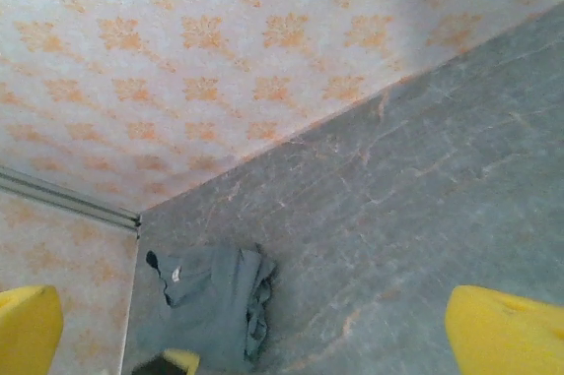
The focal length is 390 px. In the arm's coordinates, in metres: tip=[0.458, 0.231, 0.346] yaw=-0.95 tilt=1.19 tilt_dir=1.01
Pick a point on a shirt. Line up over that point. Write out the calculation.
Shirt: pixel (214, 304)
Where the gripper would land: (548, 374)
Offset right in the image ≈ -0.332 m
Offset up in the image ≈ 0.093 m
Image right, in the arm's axes = (cos(yaw), sin(yaw)) = (cos(-0.95), sin(-0.95)) = (0.582, -0.813)
Image up, in the arm's axes = (-sin(yaw), cos(yaw)) = (0.813, 0.582)
Move = offset right × image right + offset up × image up = -0.332 × (0.582, -0.813) + 0.093 × (0.813, 0.582) = (-0.118, 0.324) m
Target = tip + move = (0.458, 0.231) + (-0.118, 0.324) = (0.340, 0.555) m
Length of the move = √((-0.118)² + 0.324²) = 0.345 m
Already lined up (within 0.02 m)? 0.345 ≥ 0.02, so no
